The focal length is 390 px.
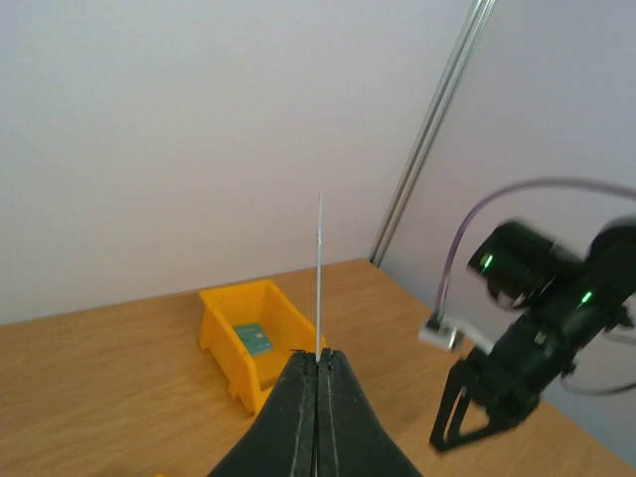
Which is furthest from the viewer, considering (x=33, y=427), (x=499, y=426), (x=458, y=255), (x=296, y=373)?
(x=458, y=255)

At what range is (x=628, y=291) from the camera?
303mm

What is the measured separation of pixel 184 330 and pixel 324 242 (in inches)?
13.89

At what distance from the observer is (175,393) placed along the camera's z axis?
47.3 centimetres

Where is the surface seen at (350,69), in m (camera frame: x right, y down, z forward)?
(0.057, -0.269, 0.626)

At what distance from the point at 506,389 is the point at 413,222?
58.3cm

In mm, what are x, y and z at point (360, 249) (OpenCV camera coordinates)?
(107, 34, 923)

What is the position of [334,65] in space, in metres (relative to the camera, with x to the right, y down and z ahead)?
(0.030, -0.265, 0.602)

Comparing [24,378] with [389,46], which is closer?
[24,378]

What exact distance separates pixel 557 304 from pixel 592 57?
49.5cm

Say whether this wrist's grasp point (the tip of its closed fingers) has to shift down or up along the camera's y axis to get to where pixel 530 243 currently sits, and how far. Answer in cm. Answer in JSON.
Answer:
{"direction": "up", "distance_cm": 2.6}

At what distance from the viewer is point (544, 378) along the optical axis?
0.341m

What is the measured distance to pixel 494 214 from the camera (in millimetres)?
752

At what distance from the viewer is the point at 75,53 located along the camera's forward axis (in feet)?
1.291

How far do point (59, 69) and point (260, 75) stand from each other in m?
0.240

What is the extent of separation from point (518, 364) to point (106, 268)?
0.514m

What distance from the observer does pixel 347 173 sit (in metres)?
0.752

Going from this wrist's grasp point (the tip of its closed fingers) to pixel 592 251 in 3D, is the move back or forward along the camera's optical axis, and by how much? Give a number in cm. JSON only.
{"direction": "forward", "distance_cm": 23.1}

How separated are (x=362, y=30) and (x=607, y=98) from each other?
1.324ft

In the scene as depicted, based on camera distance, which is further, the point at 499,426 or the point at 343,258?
the point at 343,258

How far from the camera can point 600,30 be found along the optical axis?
607 mm

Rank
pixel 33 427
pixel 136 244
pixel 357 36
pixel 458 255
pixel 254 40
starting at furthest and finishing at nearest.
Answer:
pixel 458 255
pixel 357 36
pixel 136 244
pixel 254 40
pixel 33 427

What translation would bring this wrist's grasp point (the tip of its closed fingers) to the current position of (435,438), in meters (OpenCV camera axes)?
(0.111, 0.153, 0.260)

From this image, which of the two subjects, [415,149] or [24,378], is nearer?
[24,378]

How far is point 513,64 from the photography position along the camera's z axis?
2.303ft

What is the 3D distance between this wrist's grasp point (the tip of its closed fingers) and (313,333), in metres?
0.443

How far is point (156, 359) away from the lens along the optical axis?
20.01 inches
